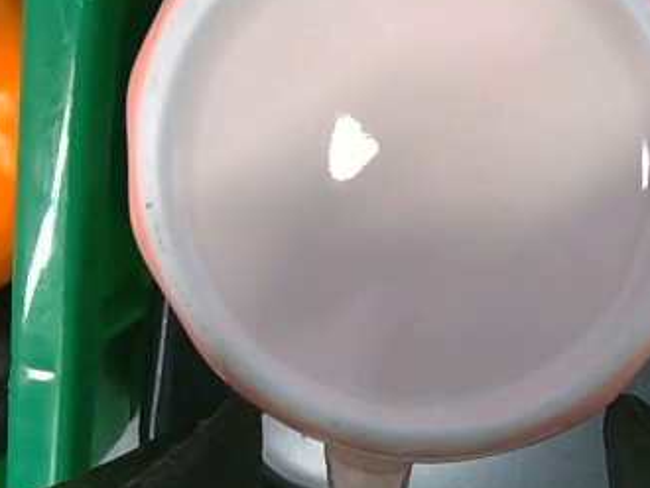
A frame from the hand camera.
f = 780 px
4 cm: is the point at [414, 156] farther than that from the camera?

yes

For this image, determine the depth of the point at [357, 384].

10.4 cm

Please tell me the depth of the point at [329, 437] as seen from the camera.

10.8 cm

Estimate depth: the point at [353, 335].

10.3 cm

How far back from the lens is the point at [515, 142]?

9.4 cm

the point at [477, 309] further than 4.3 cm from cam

yes

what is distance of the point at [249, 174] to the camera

10.2 cm

